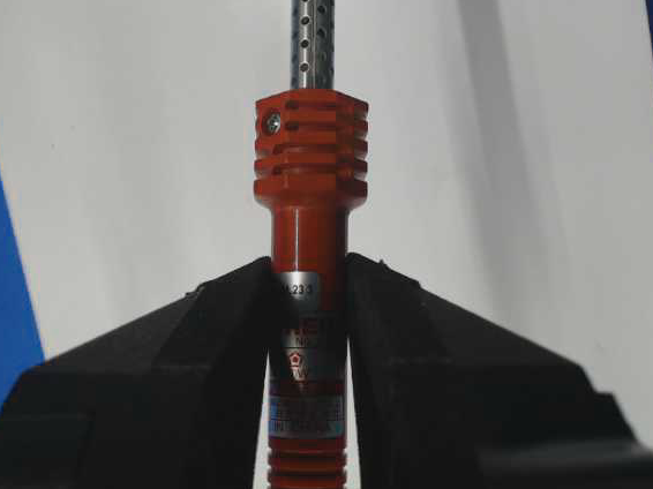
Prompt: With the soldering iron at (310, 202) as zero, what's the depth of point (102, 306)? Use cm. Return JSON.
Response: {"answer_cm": 10.6}

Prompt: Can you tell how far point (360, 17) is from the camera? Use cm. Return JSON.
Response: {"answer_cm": 25.0}

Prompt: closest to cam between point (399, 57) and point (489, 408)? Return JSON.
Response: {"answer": "point (489, 408)"}

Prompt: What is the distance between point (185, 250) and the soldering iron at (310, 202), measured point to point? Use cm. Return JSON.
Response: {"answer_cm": 11.4}

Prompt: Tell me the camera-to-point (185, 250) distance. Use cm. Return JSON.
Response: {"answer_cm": 25.8}

